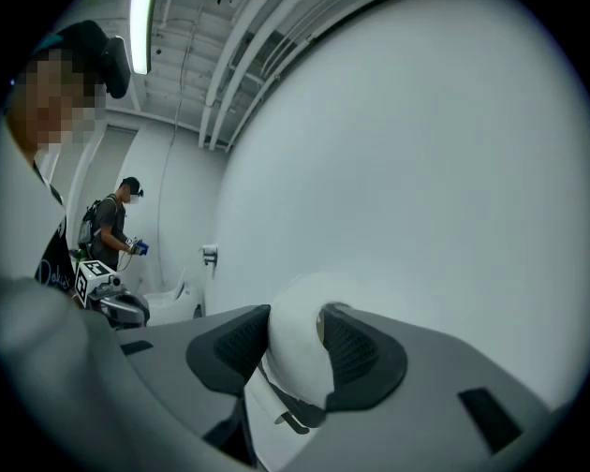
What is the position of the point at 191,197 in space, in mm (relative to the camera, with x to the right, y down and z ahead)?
(-1469, -547, 1715)

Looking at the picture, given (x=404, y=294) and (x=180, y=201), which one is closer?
(x=404, y=294)

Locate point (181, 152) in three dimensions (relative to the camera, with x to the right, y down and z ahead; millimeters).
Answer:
(-1725, -1260, 1611)

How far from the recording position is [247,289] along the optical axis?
18.76 inches

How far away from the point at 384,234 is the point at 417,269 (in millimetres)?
60

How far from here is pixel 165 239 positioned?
1.49 meters

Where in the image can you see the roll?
(297, 351)

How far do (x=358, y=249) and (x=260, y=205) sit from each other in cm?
40.1

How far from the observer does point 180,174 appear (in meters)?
1.62

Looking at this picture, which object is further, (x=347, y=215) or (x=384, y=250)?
(x=347, y=215)

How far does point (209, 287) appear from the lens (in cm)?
128.6

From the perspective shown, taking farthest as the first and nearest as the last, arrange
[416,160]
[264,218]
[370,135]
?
[264,218] → [370,135] → [416,160]

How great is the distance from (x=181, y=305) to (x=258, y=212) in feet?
4.72

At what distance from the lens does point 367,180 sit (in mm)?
200

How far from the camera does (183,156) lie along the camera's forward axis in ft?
5.36

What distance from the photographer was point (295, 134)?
0.41 m

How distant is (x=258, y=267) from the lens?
0.43 metres

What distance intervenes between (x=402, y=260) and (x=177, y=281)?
7.448 ft
